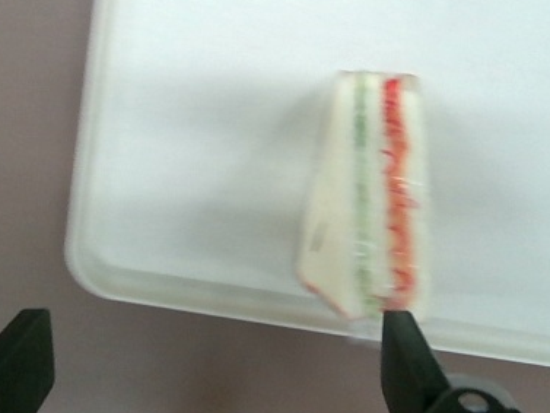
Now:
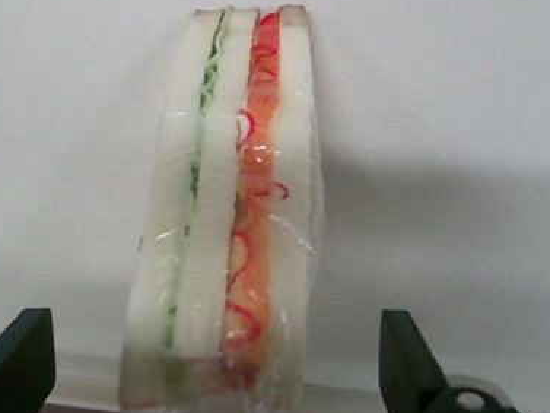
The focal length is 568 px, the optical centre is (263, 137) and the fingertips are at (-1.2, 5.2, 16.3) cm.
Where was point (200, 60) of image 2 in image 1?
[350, 110]
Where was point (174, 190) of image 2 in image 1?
[348, 199]
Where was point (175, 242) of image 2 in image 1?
[355, 231]
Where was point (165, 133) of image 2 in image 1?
[337, 161]
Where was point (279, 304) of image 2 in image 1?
[422, 270]
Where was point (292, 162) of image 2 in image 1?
[418, 187]
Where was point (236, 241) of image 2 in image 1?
[391, 232]
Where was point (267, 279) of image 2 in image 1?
[414, 256]
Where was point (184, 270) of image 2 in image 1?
[362, 248]
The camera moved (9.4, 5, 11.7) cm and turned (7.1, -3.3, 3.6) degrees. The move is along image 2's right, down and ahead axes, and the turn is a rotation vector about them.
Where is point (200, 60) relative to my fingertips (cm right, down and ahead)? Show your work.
Match in image 1: (350, 110)
Lens distortion: small
Without the rotation = (350, 110) rotated by (-7.1, 3.3, -3.6) degrees = (384, 174)
Shift in x = 384 - 200 = 184 px
Pixels from centre = 384 - 263 = 121 px
Depth = (focal length × move right - pixels from centre × move ahead) / shift = (568 × 9.4 - 121 × 11.7) / 184 = (5339.2 - 1415.7) / 184 = 3923.5 / 184 = 21.3 cm
Right of the camera = (x - centre x) × depth / focal length = (200 - 263) × 21.3 / 568 = -2.4 cm
Down from the camera = (y - centre y) × depth / focal length = (60 - 137) × 21.3 / 568 = -2.9 cm
Offset = (right, down, depth) - fingertips = (-2.4, -2.9, 21.3) - (-1.2, 5.2, 16.3) = (-1.2, -8.1, 5.0) cm
Would closing now pinch that exact spot? no
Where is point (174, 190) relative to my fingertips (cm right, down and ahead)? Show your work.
Match in image 1: (348, 199)
Lens distortion: small
Without the rotation = (348, 199) rotated by (-7.1, 3.3, -3.6) degrees = (390, 266)
Shift in x = 390 - 174 = 216 px
Pixels from centre = 390 - 263 = 127 px
Depth = (focal length × move right - pixels from centre × move ahead) / shift = (568 × 9.4 - 127 × 11.7) / 216 = (5339.2 - 1485.9) / 216 = 3853.3 / 216 = 17.8 cm
Right of the camera = (x - centre x) × depth / focal length = (174 - 263) × 17.8 / 568 = -2.8 cm
Down from the camera = (y - centre y) × depth / focal length = (190 - 137) × 17.8 / 568 = 1.7 cm
Offset = (right, down, depth) - fingertips = (-2.8, 1.7, 17.8) - (-1.2, 5.2, 16.3) = (-1.6, -3.5, 1.5) cm
Would closing now pinch that exact spot? no
